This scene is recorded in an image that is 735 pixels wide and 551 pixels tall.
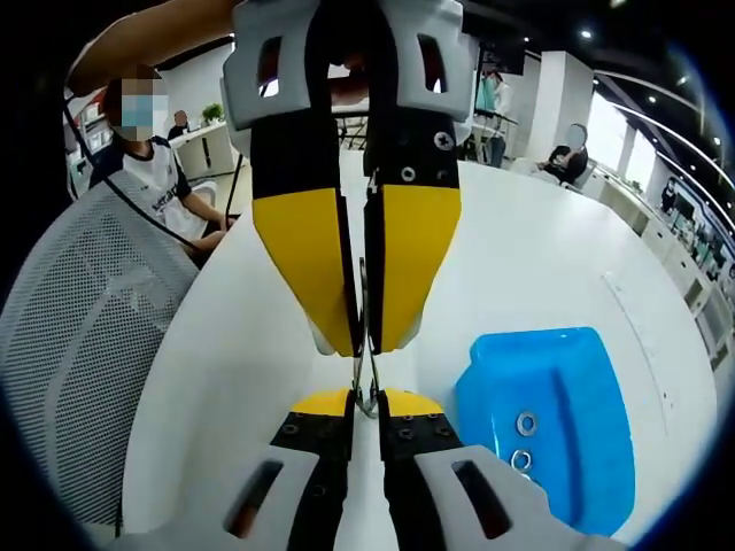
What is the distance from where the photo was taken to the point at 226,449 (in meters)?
0.109

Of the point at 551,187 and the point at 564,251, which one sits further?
the point at 551,187

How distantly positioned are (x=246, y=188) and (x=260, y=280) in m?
2.483

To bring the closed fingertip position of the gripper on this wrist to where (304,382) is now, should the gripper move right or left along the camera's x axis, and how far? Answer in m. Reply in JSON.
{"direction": "left", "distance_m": 0.049}

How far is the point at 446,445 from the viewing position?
0.059 m

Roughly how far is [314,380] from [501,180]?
58.5cm

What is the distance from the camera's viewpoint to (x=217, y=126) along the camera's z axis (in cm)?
209.3

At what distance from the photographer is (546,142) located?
2551 mm

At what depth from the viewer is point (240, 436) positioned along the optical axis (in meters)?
0.118

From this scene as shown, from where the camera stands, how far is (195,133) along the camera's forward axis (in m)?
1.945

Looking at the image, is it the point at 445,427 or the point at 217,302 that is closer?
the point at 445,427

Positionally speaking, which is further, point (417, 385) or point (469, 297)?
point (469, 297)

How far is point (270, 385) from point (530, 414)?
19.0 cm

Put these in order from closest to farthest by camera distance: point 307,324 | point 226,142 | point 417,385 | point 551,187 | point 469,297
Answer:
point 417,385 < point 307,324 < point 469,297 < point 551,187 < point 226,142

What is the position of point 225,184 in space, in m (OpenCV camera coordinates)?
(-1.708, -1.136, 2.341)

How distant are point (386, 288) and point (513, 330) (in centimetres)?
18.6

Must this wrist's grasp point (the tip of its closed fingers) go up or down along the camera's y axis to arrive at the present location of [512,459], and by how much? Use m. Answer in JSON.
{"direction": "down", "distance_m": 0.058}

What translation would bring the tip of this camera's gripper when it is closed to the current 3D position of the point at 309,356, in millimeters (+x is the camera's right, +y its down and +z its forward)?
(-49, -6, 44)

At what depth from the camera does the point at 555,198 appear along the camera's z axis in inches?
18.92

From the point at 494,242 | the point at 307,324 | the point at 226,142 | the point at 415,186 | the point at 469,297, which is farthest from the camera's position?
the point at 226,142

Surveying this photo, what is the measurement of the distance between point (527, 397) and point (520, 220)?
311 millimetres

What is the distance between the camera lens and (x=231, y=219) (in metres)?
0.699

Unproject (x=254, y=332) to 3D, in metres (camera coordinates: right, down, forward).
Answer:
(-0.095, 0.043, 0.180)

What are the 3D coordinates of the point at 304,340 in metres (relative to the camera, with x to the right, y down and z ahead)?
(-0.051, 0.046, 0.179)

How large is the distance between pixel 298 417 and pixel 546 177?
7.131ft

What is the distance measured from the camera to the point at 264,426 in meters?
0.127

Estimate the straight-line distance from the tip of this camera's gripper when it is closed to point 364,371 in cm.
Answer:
3.8
